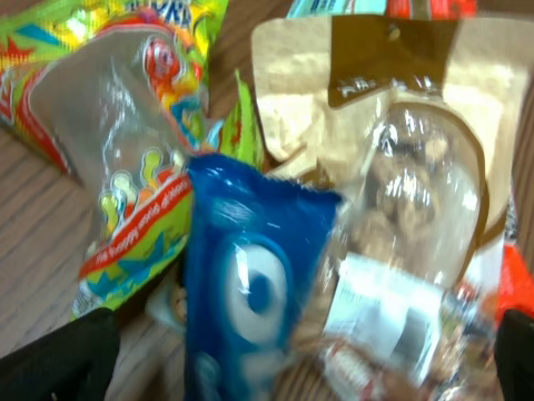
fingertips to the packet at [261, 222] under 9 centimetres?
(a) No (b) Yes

(b)

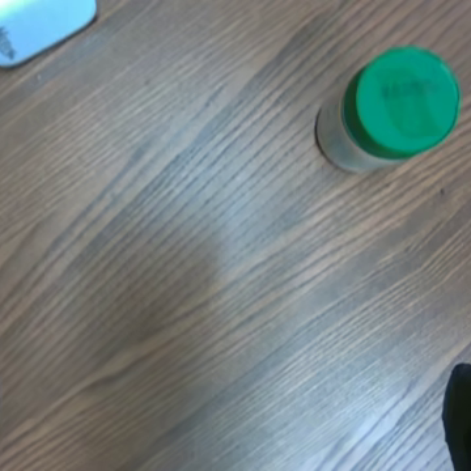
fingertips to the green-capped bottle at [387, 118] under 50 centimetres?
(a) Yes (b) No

(a)

